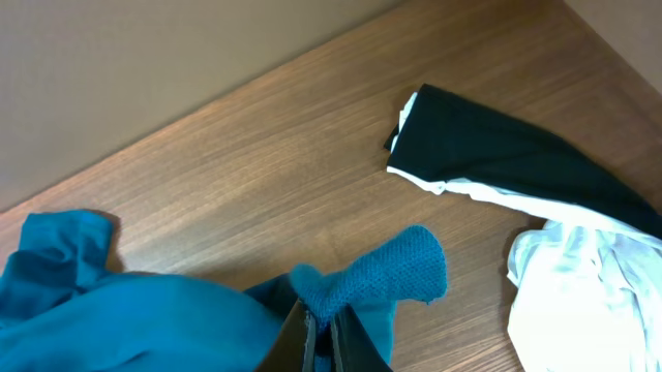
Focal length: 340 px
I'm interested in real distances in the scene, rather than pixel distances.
| the point at (x=384, y=179) → the point at (x=53, y=80) length | 440 mm |
| the point at (x=184, y=16) vs the point at (x=421, y=69) farther | the point at (x=421, y=69) |
| the point at (x=270, y=164) depth estimate | 516 mm |
| the point at (x=633, y=262) z-depth | 363 mm |
| est. distance the point at (x=184, y=16) to the point at (x=270, y=164) | 225 mm |
